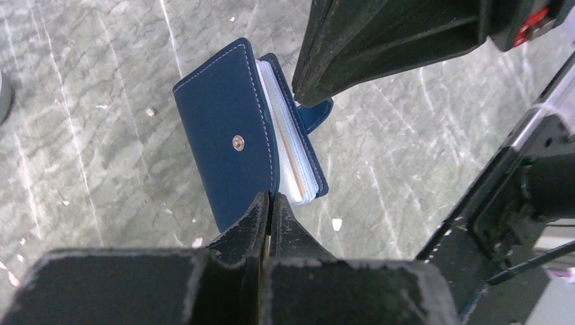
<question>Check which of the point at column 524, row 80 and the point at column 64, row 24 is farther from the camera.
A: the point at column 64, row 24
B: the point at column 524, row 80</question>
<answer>B: the point at column 524, row 80</answer>
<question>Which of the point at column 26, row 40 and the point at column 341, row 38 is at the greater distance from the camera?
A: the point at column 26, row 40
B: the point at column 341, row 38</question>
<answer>A: the point at column 26, row 40</answer>
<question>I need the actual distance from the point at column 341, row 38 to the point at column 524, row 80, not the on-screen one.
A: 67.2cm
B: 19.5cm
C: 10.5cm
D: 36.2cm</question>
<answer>D: 36.2cm</answer>
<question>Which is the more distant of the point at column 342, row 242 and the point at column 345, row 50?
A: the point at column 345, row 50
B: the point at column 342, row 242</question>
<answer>B: the point at column 342, row 242</answer>
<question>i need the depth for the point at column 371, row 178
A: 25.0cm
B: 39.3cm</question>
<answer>A: 25.0cm</answer>
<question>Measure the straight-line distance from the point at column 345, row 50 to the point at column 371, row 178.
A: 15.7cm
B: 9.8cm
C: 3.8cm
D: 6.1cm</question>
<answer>A: 15.7cm</answer>
